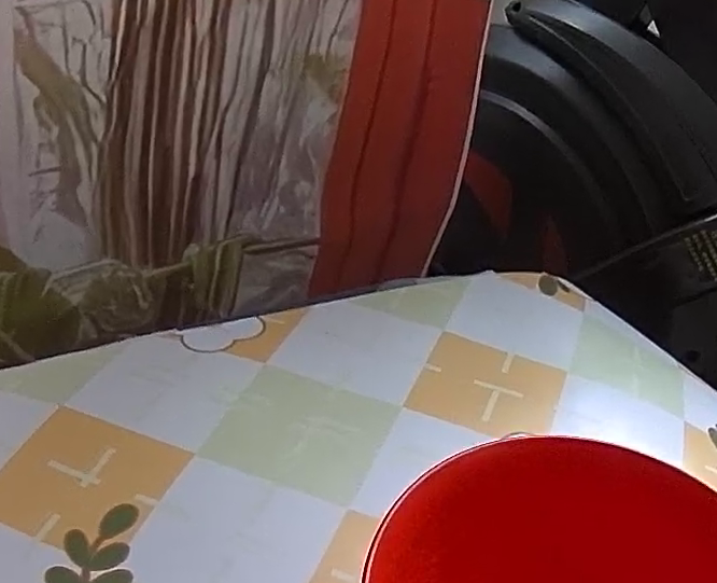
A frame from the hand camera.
* **farther target (the spot at pixel (99, 110), the spot at pixel (350, 171)):** spot at pixel (350, 171)
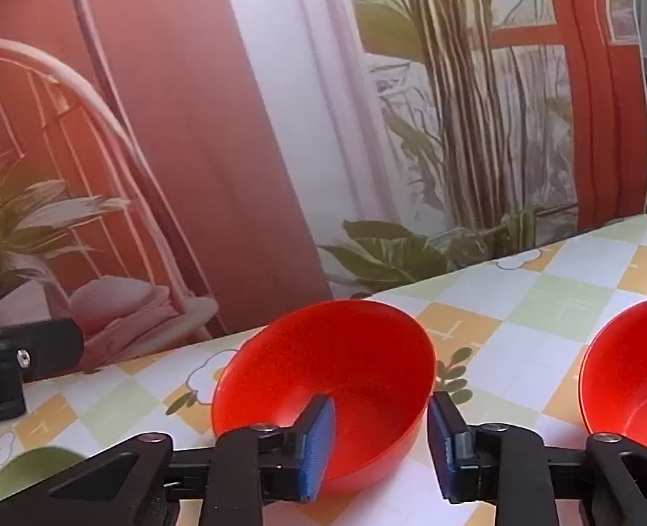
* **farther target (the spot at pixel (347, 310), the spot at pixel (268, 220)):** spot at pixel (268, 220)
